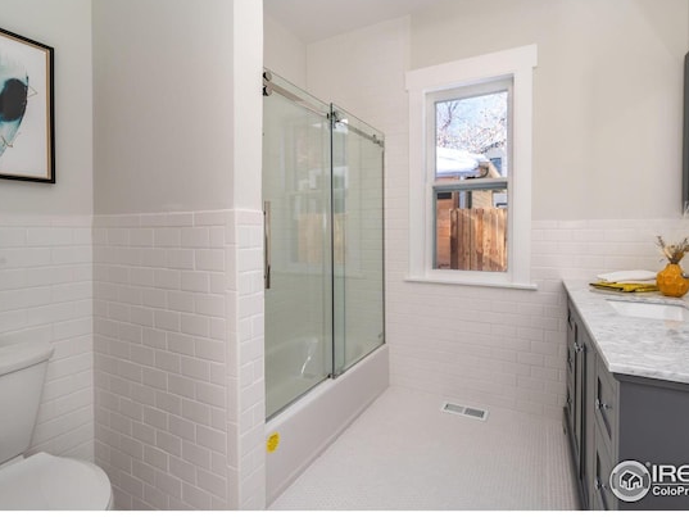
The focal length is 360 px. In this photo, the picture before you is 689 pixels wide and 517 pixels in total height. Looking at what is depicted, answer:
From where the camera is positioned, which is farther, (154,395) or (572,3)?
(572,3)

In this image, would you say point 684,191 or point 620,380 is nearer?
point 620,380

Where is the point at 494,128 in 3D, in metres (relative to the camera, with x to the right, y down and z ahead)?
(1.04, -0.90, 2.42)

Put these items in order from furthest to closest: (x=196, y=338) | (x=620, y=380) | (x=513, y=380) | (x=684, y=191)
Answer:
1. (x=513, y=380)
2. (x=684, y=191)
3. (x=196, y=338)
4. (x=620, y=380)

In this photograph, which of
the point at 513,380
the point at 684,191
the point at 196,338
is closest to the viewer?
the point at 196,338

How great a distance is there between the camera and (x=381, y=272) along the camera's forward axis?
274 centimetres

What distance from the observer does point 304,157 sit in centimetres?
208

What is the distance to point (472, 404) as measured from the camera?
2.45 meters

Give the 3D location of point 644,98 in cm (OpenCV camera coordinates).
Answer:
(168, -90, 193)

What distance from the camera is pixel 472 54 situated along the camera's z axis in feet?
7.74

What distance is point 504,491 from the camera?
162cm

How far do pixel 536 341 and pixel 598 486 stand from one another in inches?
51.6

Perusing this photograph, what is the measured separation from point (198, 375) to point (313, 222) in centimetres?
111

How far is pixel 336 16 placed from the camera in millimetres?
2560

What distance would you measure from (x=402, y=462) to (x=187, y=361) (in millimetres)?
1209

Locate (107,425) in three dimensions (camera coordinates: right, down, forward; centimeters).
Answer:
(-108, 76, 169)

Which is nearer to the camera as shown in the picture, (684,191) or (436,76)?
(684,191)

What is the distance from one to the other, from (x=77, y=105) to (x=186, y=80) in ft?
2.14

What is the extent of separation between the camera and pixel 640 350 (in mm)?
913

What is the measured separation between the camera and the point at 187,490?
1434mm

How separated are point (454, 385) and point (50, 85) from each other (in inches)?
109

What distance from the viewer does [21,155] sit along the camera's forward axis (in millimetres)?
1465

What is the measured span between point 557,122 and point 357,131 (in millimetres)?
1266
